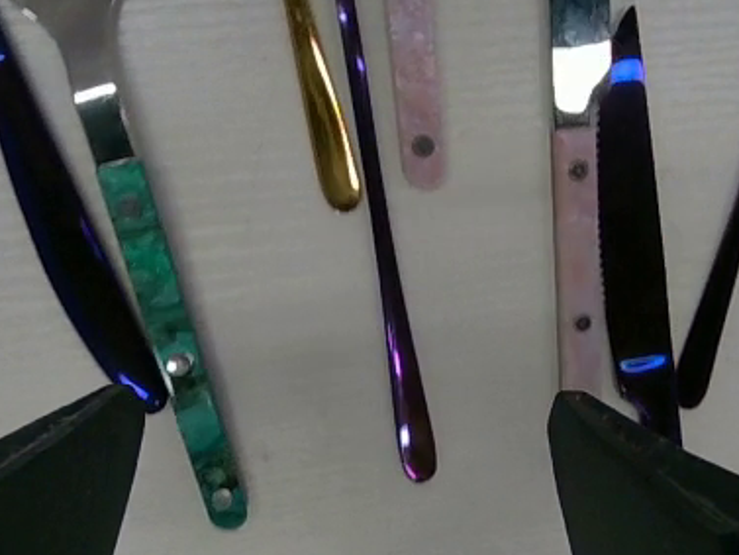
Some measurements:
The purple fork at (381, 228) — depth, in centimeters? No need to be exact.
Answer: 22 centimeters.
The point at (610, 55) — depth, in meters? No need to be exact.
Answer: 0.22 meters.
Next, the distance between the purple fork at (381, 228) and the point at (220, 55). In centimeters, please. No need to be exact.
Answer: 6 centimeters.
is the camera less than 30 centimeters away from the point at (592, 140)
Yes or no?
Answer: Yes.
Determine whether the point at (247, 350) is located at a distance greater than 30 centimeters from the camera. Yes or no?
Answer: No.
